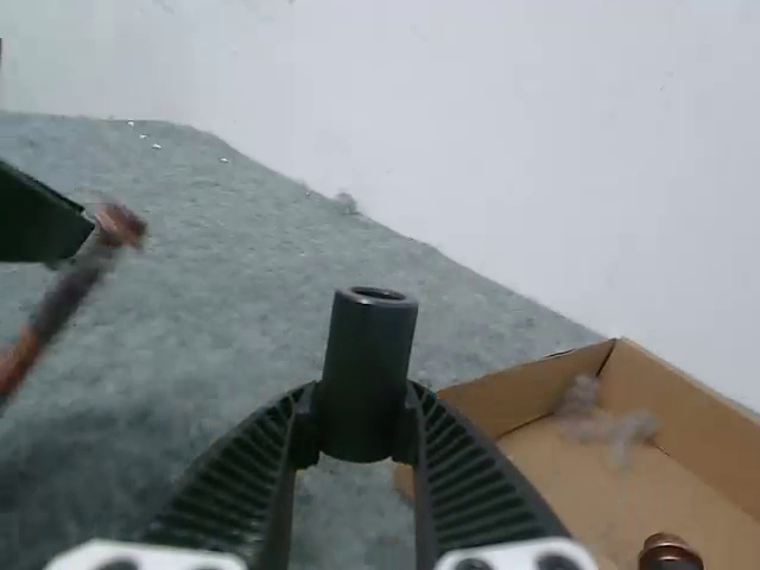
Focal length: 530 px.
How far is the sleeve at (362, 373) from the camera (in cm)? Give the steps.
Physical span ≈ 1.9 cm
Edge pixels: (323, 368), (406, 380)
Span in the image = √((406 − 323)² + (380 − 368)²) = 84 px
Distance = focal length × physical span / span in the image = 530 × 1.9 / 84 = 12.0 cm
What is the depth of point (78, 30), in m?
0.728
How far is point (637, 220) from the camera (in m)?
0.386
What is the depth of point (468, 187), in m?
0.454
